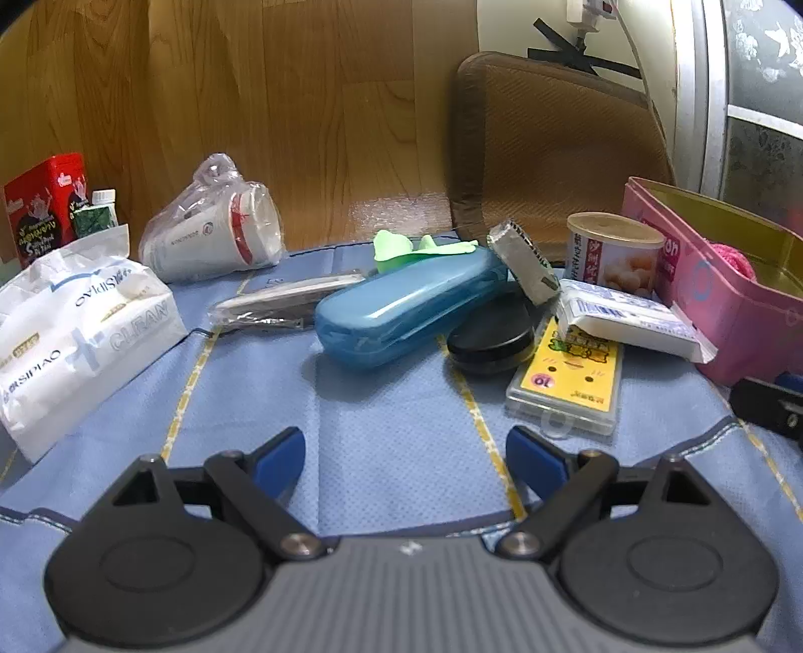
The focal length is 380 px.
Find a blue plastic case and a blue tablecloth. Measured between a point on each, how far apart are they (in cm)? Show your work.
Blue plastic case: at (407, 307), depth ≈ 19.2 cm
Blue tablecloth: at (392, 432), depth ≈ 16.4 cm
Offset across the image ≈ 5.9 cm
Depth offset = 19.2 - 16.4 = 2.8 cm
Total distance = sqrt(offset across the image^2 + depth offset^2) = sqrt(5.9^2 + 2.8^2) = 6.5 cm
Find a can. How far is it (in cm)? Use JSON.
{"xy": [613, 251], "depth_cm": 23.7}
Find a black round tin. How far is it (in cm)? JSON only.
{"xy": [492, 337], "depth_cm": 18.7}
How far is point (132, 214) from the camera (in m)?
0.357
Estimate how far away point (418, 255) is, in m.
0.245
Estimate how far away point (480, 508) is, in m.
0.129
